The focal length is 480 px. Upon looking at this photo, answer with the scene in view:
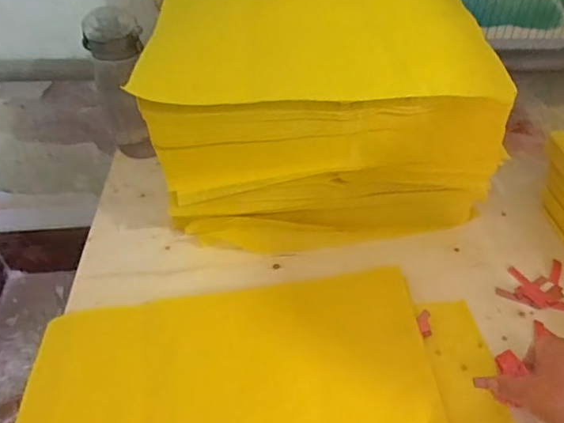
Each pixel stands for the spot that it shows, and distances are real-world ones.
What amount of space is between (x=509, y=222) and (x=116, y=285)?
1.585 ft

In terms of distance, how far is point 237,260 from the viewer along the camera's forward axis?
56.9 cm

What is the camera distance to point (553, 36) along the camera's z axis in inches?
28.22

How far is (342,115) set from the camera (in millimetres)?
459

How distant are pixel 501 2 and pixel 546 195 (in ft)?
1.01

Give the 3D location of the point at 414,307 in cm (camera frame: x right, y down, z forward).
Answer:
(14.2, 10.2, 49.3)

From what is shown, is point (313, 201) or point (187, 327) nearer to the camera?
point (187, 327)

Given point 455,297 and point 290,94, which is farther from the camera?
point 455,297

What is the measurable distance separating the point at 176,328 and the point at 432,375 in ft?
0.81

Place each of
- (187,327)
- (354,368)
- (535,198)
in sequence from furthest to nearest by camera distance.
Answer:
(535,198)
(187,327)
(354,368)

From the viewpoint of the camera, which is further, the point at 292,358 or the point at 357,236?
the point at 357,236

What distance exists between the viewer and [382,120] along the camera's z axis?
0.47m

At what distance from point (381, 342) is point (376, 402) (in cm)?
5.6

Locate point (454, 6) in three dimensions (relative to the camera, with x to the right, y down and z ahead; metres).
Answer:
(0.212, -0.251, 0.559)

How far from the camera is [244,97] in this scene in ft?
1.48

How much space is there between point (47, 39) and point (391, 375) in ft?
2.30

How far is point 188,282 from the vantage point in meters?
0.55

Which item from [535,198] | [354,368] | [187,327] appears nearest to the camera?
[354,368]

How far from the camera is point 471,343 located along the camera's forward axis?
18.28 inches

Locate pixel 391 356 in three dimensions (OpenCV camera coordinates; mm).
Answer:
(103, 136, 438)

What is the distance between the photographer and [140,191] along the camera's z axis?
66.7cm

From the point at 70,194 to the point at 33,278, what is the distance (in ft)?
0.75

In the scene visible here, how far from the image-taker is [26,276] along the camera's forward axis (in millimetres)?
1105
